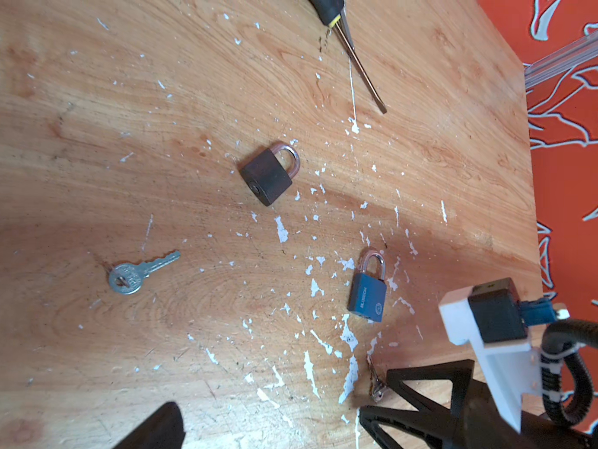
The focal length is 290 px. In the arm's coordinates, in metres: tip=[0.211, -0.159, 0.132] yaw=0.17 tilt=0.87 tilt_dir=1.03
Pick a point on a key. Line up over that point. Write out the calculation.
Key: at (126, 276)
Where the gripper would land: (202, 358)
Error right in the image ≈ -0.045 m
Error up in the image ≈ 0.048 m
Image right, in the arm's axes = (cos(yaw), sin(yaw)) = (cos(0.17), sin(0.17)) = (0.986, 0.169)
Image up, in the arm's axes = (-sin(yaw), cos(yaw)) = (-0.169, 0.986)
Move = error right × image right + error up × image up = -0.045 × (0.986, 0.169) + 0.048 × (-0.169, 0.986) = (-0.052, 0.040) m
Goal = tip + move = (0.211, -0.159) + (-0.052, 0.040) = (0.159, -0.119) m
Distance to move = √((-0.052)² + 0.040²) = 0.066 m
Lined up before the move (within 0.02 m)? 0.066 ≥ 0.02, so no
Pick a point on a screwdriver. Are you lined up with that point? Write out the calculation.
Screwdriver: at (333, 22)
Where the gripper would land: (202, 358)
Error right in the image ≈ 0.102 m
Error up in the image ≈ 0.283 m
Image right, in the arm's axes = (cos(yaw), sin(yaw)) = (cos(0.17), sin(0.17)) = (0.986, 0.169)
Image up, in the arm's axes = (-sin(yaw), cos(yaw)) = (-0.169, 0.986)
Move = error right × image right + error up × image up = 0.102 × (0.986, 0.169) + 0.283 × (-0.169, 0.986) = (0.053, 0.296) m
Goal = tip + move = (0.211, -0.159) + (0.053, 0.296) = (0.264, 0.137) m
Distance to move = √(0.053² + 0.296²) = 0.301 m
Lined up (within 0.02 m)? 0.301 ≥ 0.02, so no
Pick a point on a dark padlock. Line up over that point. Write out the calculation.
Dark padlock: at (267, 179)
Where the gripper would land: (202, 358)
Error right in the image ≈ 0.037 m
Error up in the image ≈ 0.120 m
Image right, in the arm's axes = (cos(yaw), sin(yaw)) = (cos(0.17), sin(0.17)) = (0.986, 0.169)
Image up, in the arm's axes = (-sin(yaw), cos(yaw)) = (-0.169, 0.986)
Move = error right × image right + error up × image up = 0.037 × (0.986, 0.169) + 0.120 × (-0.169, 0.986) = (0.016, 0.125) m
Goal = tip + move = (0.211, -0.159) + (0.016, 0.125) = (0.227, -0.034) m
Distance to move = √(0.016² + 0.125²) = 0.126 m
Lined up before the move (within 0.02 m)? 0.126 ≥ 0.02, so no
